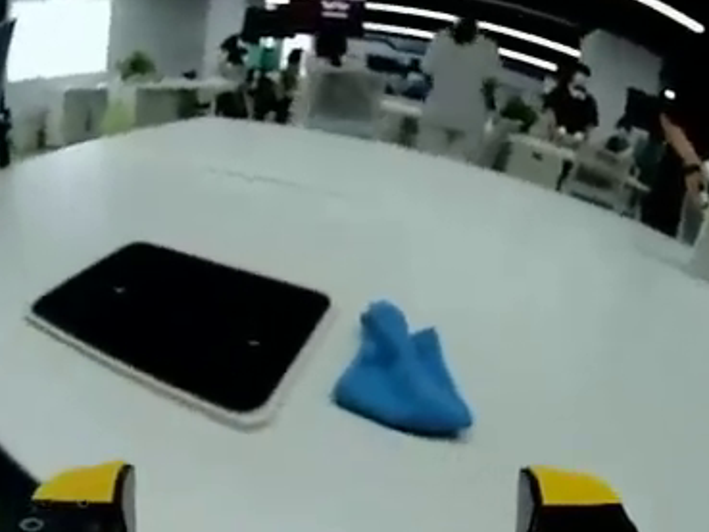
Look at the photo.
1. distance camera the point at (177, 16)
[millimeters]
5284 mm.
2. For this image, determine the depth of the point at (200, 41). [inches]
233.7 in.
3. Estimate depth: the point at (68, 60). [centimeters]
381.3 cm.
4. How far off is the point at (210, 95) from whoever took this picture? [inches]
175.7 in.
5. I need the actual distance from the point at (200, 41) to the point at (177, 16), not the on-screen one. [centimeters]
70.7 cm.
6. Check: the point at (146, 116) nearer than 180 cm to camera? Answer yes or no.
No.
